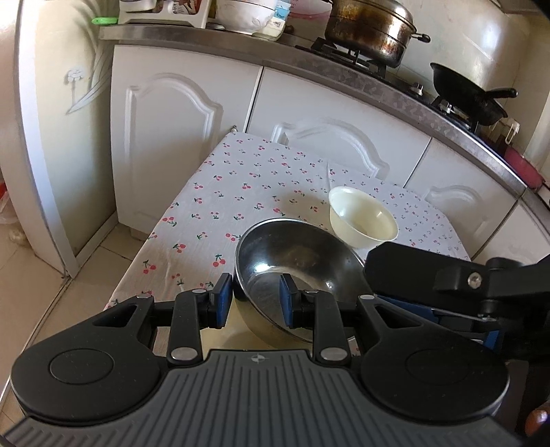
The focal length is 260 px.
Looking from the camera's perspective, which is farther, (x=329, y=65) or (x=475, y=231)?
(x=475, y=231)

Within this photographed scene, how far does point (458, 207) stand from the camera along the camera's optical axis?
458mm

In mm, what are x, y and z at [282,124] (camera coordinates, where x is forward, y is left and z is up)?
(463, -38, 176)

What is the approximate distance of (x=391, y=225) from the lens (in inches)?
11.27

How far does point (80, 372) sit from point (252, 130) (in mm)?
490

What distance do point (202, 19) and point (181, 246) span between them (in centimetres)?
40.9

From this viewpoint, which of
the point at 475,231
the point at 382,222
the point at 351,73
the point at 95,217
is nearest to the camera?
the point at 382,222

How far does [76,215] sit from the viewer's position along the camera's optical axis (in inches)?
24.88

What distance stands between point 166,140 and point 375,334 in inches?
22.57

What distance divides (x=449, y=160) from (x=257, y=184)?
399mm

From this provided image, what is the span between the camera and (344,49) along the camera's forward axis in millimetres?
539

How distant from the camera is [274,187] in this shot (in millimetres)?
355

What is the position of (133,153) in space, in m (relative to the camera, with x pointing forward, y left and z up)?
(0.580, 0.332, 0.162)

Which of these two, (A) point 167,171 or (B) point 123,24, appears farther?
(A) point 167,171

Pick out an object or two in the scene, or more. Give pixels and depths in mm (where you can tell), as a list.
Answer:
- pot [371,27]: 422 mm
- cherry-print bench cloth [240,192]: 325 mm
- black pan [471,96]
- cream bowl [362,216]: 322 mm

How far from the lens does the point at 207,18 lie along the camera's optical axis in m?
0.365

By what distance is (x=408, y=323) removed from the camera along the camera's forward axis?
70 millimetres

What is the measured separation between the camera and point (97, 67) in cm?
47.1
